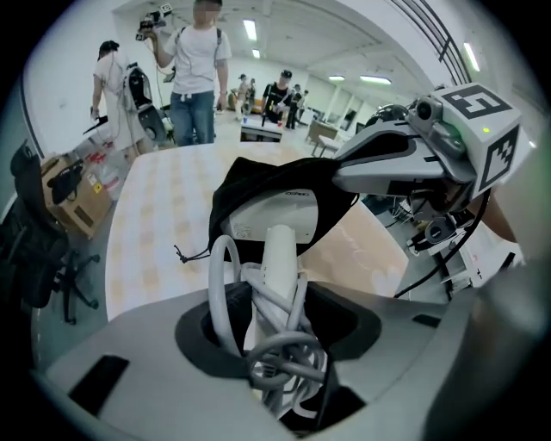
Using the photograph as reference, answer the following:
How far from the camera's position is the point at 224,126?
3248mm

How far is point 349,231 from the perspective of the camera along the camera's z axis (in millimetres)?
317

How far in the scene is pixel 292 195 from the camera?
12.7 centimetres

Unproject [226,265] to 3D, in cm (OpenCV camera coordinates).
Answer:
(-8.0, 7.6, 19.2)

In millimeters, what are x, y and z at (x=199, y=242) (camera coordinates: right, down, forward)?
(-136, 42, 204)

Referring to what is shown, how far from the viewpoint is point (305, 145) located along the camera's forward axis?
357.2 centimetres

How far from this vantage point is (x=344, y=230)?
1.034ft

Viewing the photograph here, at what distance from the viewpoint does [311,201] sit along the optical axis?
0.127 m

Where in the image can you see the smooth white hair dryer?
(281,251)

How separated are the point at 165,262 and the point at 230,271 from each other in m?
0.110

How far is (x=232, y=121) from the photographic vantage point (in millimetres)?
3614

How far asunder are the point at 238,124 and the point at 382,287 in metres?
4.825

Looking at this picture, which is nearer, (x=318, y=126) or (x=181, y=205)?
(x=181, y=205)

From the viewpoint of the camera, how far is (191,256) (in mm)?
187

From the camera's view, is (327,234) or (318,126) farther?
(318,126)

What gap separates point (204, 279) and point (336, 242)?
0.272 meters

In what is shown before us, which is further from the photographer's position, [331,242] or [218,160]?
[218,160]

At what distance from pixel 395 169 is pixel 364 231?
30.8 cm
